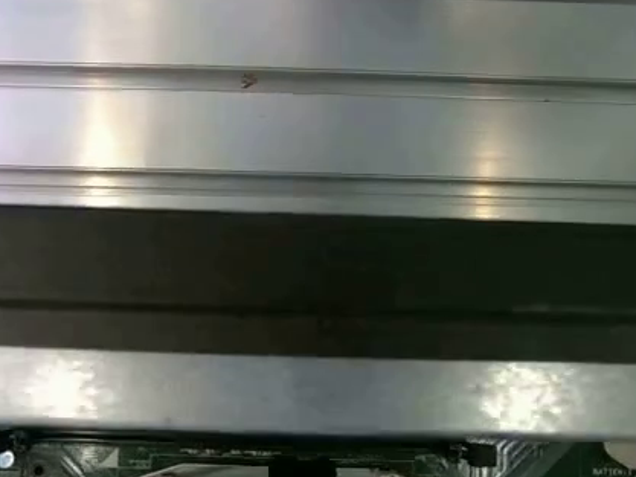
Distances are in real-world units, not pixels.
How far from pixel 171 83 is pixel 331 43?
2.48 inches

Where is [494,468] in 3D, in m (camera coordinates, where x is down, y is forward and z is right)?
(0.075, 0.201, 0.058)

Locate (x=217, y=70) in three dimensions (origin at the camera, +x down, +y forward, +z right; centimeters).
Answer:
(-6.4, 23.2, -3.9)

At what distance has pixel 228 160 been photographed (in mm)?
232

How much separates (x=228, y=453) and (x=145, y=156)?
114 millimetres

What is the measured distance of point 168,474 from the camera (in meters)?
0.189

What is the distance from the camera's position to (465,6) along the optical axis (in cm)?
23.9

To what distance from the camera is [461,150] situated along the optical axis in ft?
0.790

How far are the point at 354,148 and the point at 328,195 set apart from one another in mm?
21

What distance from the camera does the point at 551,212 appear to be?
24.2cm

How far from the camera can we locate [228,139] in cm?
23.3

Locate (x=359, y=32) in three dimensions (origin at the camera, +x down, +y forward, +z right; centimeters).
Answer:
(-7.9, 23.5, 1.5)

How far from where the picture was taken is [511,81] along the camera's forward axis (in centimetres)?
24.0

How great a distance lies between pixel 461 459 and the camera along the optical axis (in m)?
0.194

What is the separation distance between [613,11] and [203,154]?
0.550 feet

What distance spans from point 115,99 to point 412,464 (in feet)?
0.557

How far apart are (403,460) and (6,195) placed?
172 mm

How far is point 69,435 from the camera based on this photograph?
18.8 centimetres
